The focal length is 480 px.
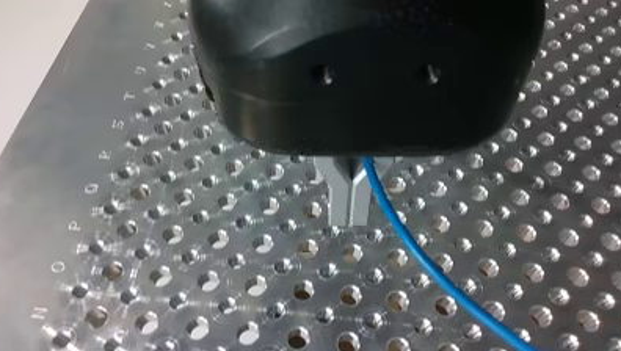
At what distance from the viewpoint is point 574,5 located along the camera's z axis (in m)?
0.326

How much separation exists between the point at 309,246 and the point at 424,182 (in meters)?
0.067

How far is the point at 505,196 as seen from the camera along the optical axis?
0.233 m

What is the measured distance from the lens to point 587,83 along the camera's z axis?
0.282 m

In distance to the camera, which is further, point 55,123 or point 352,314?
point 55,123

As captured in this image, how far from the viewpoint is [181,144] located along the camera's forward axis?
9.60 inches

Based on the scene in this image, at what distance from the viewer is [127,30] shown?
288 millimetres

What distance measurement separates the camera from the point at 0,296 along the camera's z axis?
193 mm

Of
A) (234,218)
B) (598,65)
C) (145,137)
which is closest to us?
(234,218)

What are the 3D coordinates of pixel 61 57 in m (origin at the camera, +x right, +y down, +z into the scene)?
(-0.140, -0.067, 0.273)

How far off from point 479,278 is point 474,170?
0.059 meters

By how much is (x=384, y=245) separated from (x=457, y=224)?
0.121ft

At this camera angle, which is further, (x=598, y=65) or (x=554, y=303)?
(x=598, y=65)

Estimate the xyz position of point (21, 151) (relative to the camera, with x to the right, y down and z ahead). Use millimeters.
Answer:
(-141, -12, 235)

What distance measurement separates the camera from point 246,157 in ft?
0.785

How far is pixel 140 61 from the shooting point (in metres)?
0.274

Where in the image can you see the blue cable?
[432, 276]

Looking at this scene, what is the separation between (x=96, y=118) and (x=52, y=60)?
6.9 centimetres
